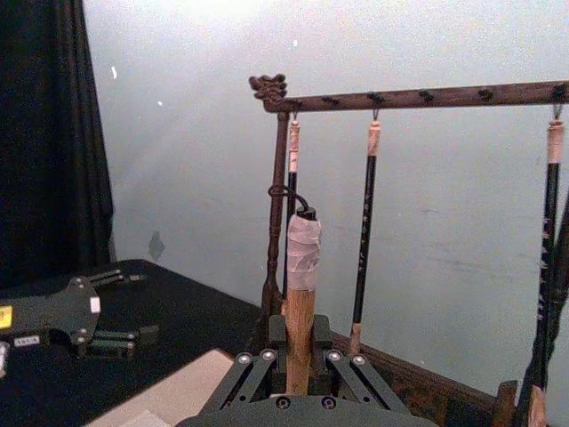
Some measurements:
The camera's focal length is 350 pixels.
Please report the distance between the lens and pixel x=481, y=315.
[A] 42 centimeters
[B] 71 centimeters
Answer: A
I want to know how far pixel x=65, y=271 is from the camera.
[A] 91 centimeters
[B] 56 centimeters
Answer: A
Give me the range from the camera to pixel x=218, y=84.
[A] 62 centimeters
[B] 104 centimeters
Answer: A
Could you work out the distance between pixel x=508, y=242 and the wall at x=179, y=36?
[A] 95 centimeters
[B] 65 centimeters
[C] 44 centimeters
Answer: B
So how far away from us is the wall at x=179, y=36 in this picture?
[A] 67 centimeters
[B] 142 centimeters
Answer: A
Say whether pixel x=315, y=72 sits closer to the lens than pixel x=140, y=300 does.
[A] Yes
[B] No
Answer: A
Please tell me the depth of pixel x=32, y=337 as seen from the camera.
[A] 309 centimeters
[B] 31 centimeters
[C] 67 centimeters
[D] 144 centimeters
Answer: B
